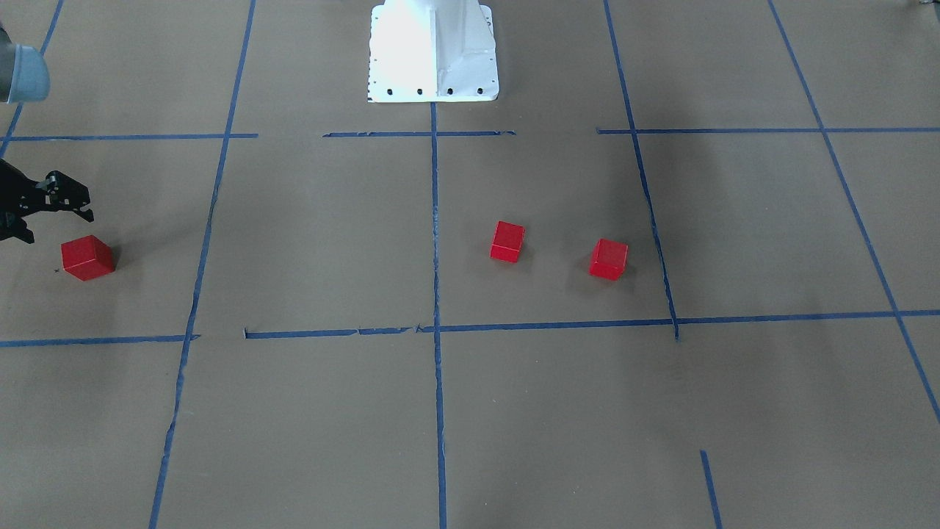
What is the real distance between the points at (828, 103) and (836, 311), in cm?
48.2
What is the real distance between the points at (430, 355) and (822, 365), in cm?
64.7
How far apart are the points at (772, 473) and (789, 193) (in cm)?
52.3
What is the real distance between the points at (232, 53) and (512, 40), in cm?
59.5
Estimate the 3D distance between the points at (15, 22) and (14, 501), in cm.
96.9
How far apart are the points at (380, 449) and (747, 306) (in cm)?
65.7
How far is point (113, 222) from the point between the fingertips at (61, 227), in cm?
10.2
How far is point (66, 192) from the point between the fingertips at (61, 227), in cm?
10.3
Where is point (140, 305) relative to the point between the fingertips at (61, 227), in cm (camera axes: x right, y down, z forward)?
9.5, 12.4, 4.3
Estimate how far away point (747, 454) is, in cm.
77.7
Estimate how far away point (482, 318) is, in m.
0.847
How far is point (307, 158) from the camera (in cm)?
96.3
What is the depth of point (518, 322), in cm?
84.4
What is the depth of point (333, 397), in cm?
78.3
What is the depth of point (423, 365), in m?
0.812
